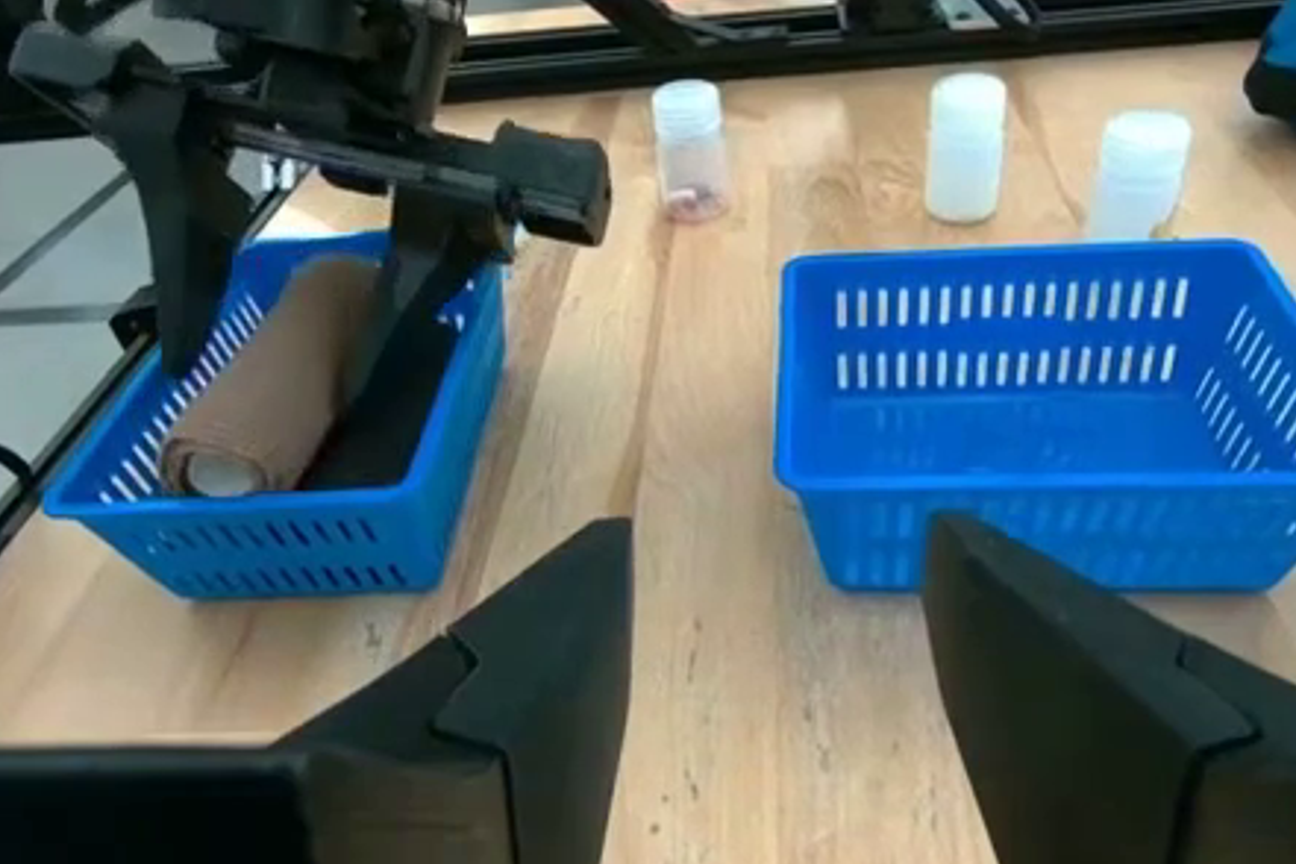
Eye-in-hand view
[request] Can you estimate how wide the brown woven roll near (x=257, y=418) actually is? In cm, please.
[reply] Something like 3.4 centimeters.
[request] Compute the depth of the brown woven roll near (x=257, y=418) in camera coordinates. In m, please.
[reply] Estimated at 0.271 meters.
